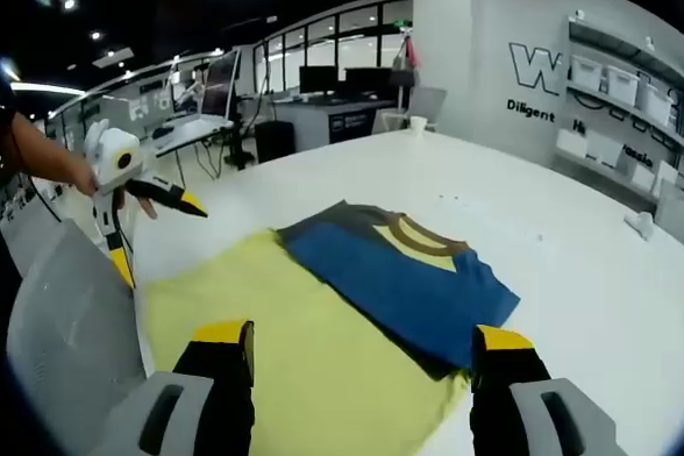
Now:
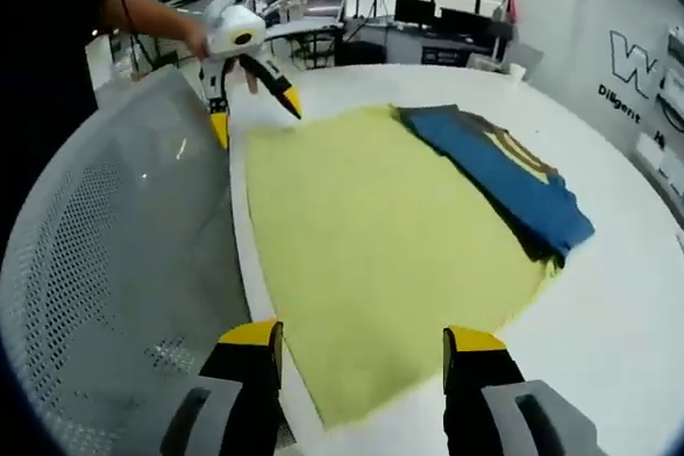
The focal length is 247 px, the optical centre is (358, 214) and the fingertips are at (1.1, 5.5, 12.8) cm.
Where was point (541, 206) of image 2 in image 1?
[443, 310]
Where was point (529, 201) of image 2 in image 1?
[428, 311]
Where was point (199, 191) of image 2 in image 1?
[117, 361]
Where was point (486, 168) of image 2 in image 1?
[372, 285]
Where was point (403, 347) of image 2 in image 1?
out of view
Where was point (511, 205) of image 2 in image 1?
[402, 330]
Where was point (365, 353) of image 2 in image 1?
out of view
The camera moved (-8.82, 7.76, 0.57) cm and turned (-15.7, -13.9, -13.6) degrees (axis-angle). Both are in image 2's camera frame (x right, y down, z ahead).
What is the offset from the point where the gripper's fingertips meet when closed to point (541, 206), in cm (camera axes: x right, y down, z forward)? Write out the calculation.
In image 1: (443, 310)
Lens distortion: too large to triangulate
Estimated depth: about 24.2 cm
Right of the camera: about 22.6 cm
Down from the camera: about -1.0 cm
Offset = (right, down, depth) - fingertips = (22.6, -1.0, 24.2) - (1.1, 5.5, 12.8) = (21.5, -6.5, 11.4) cm
Would the fingertips close on that exact spot? no
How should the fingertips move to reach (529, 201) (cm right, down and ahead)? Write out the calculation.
In image 1: (428, 311)
Lens distortion: too large to triangulate
Estimated depth: about 24.7 cm
Right of the camera: about 20.9 cm
Down from the camera: about -1.6 cm
Offset = (right, down, depth) - fingertips = (20.9, -1.6, 24.7) - (1.1, 5.5, 12.8) = (19.8, -7.1, 11.9) cm
Would the fingertips close on that exact spot? no
